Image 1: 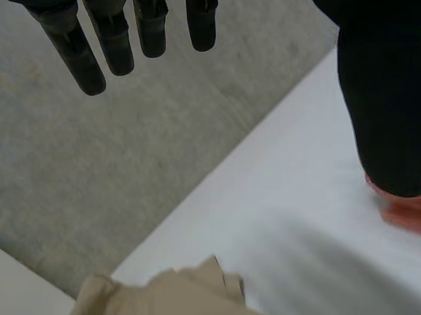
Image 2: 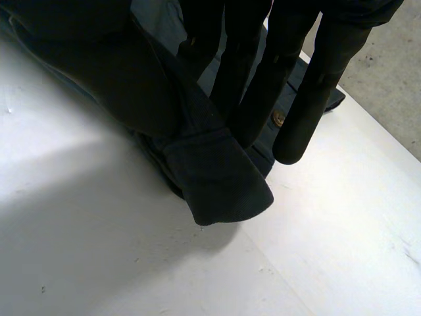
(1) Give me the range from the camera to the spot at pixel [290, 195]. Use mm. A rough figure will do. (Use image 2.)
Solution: 212 mm
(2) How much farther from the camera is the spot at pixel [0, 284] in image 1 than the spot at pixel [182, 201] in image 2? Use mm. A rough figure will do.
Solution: 421 mm
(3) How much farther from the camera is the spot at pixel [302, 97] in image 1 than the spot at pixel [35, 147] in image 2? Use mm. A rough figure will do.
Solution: 508 mm
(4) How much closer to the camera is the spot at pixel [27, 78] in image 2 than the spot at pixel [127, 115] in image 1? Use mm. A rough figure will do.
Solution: 504 mm
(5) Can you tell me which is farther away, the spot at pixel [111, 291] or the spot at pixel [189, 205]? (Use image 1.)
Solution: the spot at pixel [189, 205]
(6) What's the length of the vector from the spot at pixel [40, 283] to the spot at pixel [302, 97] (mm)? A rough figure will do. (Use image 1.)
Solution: 686 mm
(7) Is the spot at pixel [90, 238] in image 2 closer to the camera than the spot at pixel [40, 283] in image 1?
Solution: yes
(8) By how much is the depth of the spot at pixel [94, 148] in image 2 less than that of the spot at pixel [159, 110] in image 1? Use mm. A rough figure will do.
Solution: 524 mm
